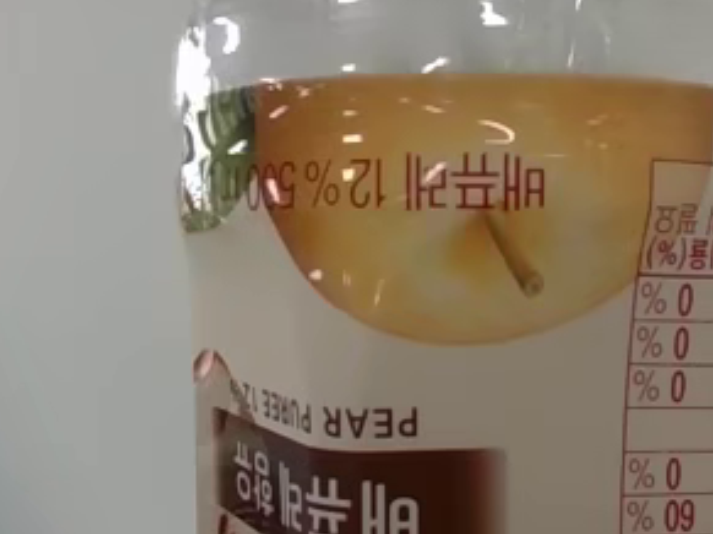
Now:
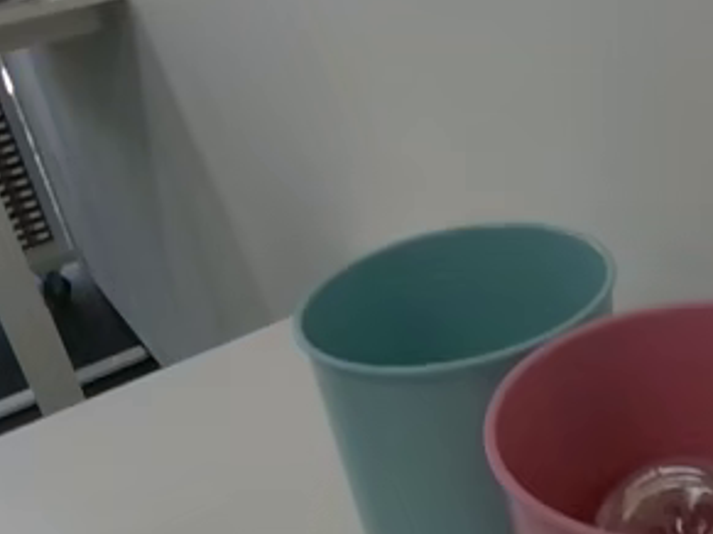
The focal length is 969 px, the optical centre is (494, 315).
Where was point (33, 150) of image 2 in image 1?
out of view
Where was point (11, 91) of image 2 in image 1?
out of view
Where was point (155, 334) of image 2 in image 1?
out of view
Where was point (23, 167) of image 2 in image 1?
out of view
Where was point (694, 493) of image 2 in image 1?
out of view
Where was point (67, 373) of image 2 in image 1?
out of view
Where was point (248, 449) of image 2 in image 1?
out of view
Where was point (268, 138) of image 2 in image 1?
out of view
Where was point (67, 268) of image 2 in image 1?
out of view
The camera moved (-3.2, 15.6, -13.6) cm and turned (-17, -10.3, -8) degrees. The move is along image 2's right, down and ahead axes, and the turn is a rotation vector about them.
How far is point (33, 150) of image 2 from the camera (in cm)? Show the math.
Same point in image 1: out of view, so can't triangulate
Estimated depth ≈ 289.7 cm
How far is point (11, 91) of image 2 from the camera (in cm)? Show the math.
Same point in image 1: out of view, so can't triangulate
Estimated depth ≈ 278.9 cm
